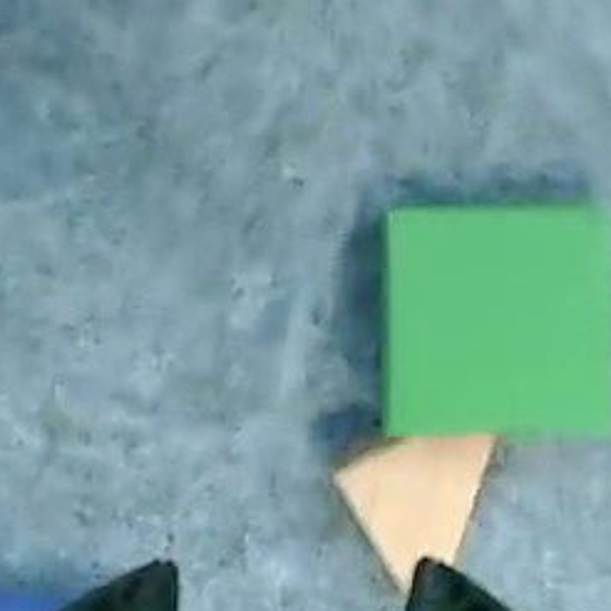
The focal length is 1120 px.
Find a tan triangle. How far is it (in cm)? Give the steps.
Location: (416, 495)
Edge pixels: (365, 531), (494, 452)
Size in pixels = √((494 - 365)² + (531 - 452)²) = 151 px
Real size ≈ 2.5 cm
Depth = focal length · real size / size in pixels = 1120 · 2.5 / 151 = 18.5 cm
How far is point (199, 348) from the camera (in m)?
0.184
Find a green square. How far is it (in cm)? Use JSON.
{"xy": [495, 319], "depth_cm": 17.0}
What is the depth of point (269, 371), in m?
0.186
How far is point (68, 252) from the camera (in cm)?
17.9
